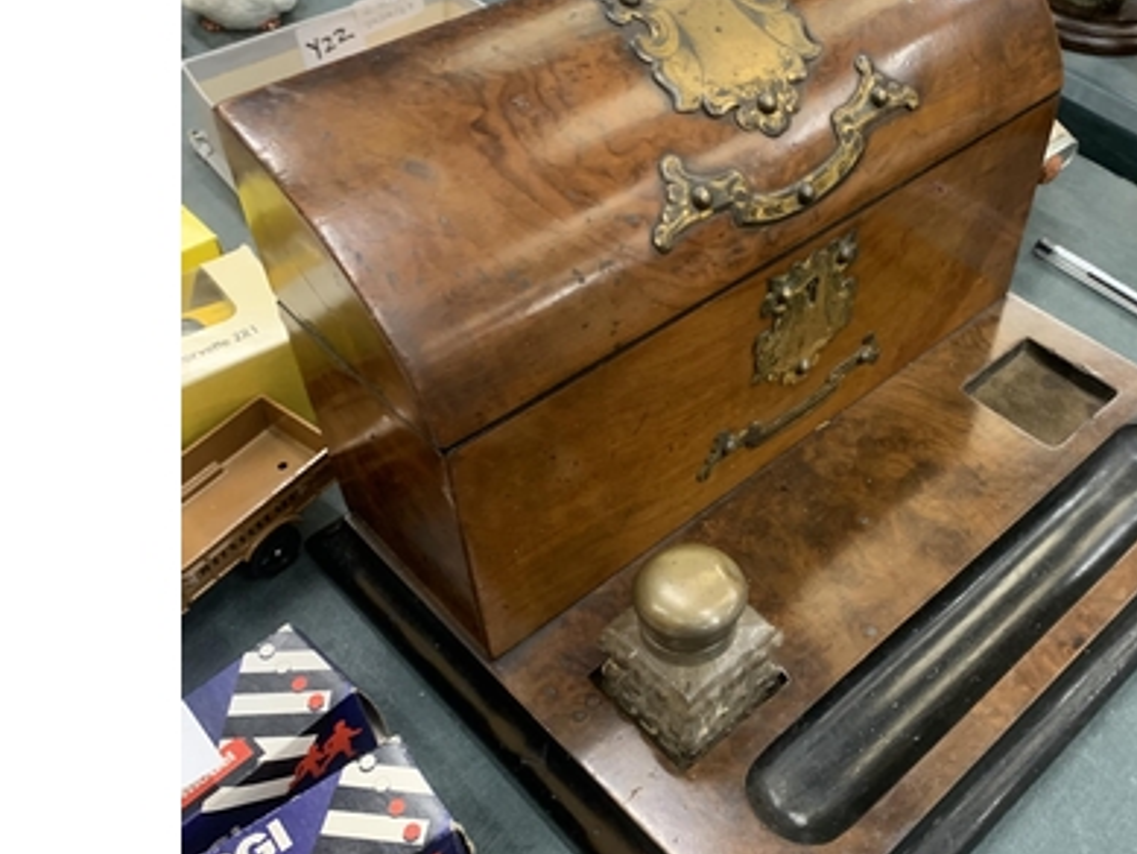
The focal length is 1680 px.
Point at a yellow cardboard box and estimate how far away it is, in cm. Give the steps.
Location: (232, 343)
Opposite edges: (229, 255), (232, 413)
Apparent size = sqrt((232 - 229)^2 + (413 - 255)^2) = 158 px
Real size ≈ 6.6 cm
Distance from the camera = focal length * real size / apparent size = 1680 * 6.6 / 158 = 70.2 cm
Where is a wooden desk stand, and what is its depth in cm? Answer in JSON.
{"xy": [840, 612], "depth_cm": 67.1}
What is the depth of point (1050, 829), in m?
0.66
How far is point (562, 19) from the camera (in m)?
0.62
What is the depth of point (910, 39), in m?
0.66
